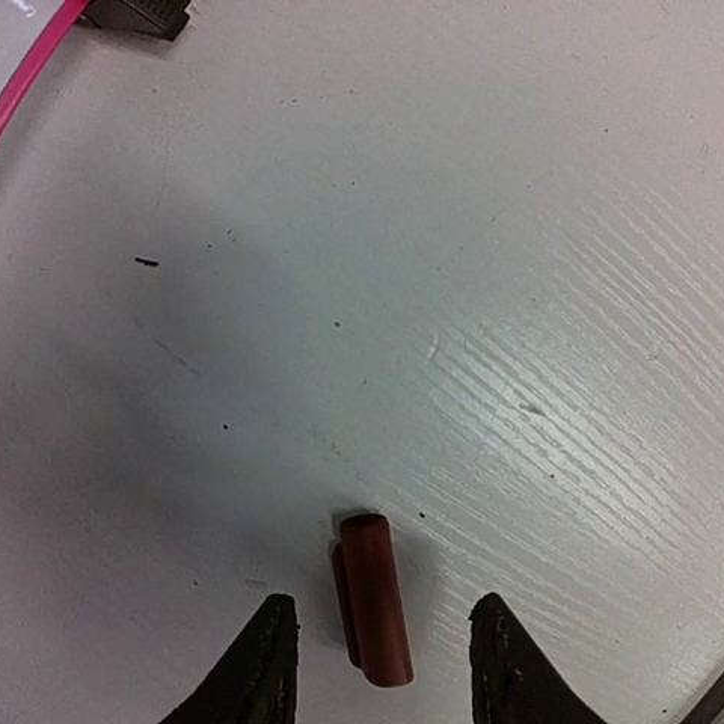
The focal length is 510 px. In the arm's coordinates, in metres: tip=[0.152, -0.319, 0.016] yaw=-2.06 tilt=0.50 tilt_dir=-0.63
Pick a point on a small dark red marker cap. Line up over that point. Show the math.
Small dark red marker cap: at (373, 599)
Where the gripper would land: (387, 590)
Gap right in the image ≈ -0.003 m
Gap up in the image ≈ -0.003 m
Image right, in the arm's axes = (cos(yaw), sin(yaw)) = (cos(-2.06), sin(-2.06)) = (-0.470, -0.883)
Image up, in the arm's axes = (-sin(yaw), cos(yaw)) = (0.883, -0.470)
Move = gap right * image right + gap up * image up = -0.003 * (-0.470, -0.883) + (-0.003) * (0.883, -0.470) = (-0.001, 0.004) m
New position = tip + move = (0.152, -0.319) + (-0.001, 0.004) = (0.151, -0.315) m
Distance to move = sqrt((-0.001)^2 + 0.004^2) = 0.004 m
Lined up already (within 0.02 m)? 0.004 < 0.02, so yes
